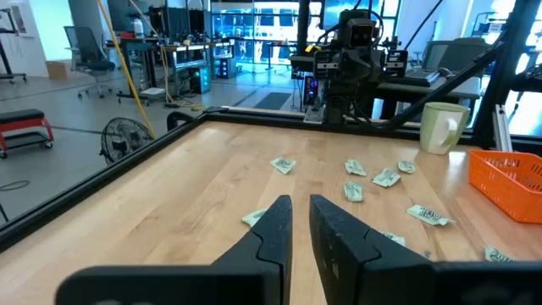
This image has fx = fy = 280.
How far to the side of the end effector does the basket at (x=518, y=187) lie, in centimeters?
33.1 centimeters right, roughly.
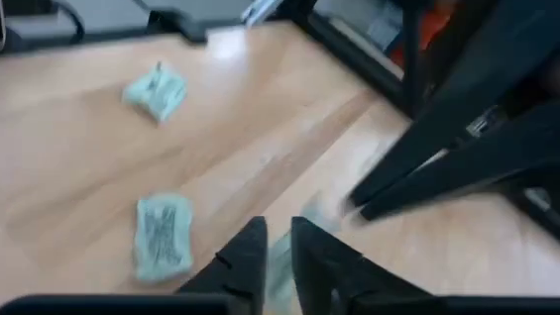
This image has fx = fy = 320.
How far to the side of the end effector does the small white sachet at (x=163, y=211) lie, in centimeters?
5.6 centimeters left, roughly.
